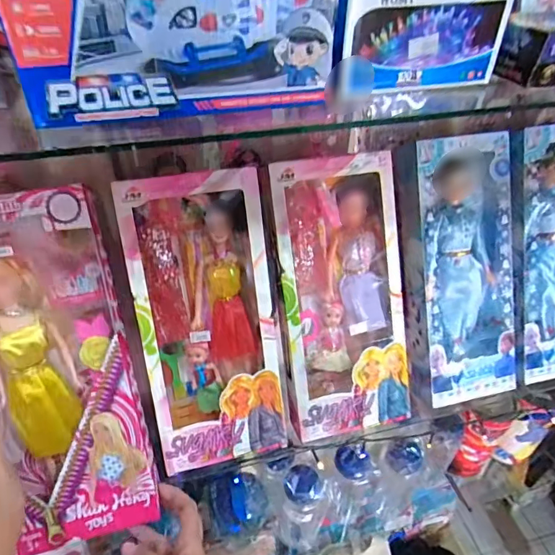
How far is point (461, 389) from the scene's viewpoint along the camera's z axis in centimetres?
56.0

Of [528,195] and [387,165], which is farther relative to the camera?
[528,195]

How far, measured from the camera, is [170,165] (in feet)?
1.725

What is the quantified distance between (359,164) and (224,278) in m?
0.197

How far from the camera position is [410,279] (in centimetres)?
55.9

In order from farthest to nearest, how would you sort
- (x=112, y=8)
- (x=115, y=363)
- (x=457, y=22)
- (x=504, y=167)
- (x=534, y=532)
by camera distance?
(x=534, y=532), (x=504, y=167), (x=115, y=363), (x=457, y=22), (x=112, y=8)

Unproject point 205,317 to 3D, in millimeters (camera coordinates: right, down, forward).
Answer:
(-81, 45, 496)

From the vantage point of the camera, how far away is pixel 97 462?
0.430m

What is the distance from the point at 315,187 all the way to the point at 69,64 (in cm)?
29.9

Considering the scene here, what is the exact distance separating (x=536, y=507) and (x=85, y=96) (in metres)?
1.600

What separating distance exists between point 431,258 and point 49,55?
440 mm

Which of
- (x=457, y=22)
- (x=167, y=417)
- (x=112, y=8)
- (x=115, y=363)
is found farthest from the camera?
(x=167, y=417)

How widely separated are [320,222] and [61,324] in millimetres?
299

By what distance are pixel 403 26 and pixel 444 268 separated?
1.073ft

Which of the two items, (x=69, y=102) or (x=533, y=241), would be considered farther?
(x=533, y=241)

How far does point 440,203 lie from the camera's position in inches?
21.37

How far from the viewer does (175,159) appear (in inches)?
20.67

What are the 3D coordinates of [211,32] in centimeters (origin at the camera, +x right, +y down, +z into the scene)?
(-3.8, -14.1, 25.4)

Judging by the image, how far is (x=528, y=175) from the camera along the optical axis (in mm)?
542

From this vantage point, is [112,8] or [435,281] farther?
[435,281]

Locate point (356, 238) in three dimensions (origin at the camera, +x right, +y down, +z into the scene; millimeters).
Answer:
(92, -45, 516)

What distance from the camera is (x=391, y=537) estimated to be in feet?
3.995

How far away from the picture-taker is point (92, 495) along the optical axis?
43.2 centimetres
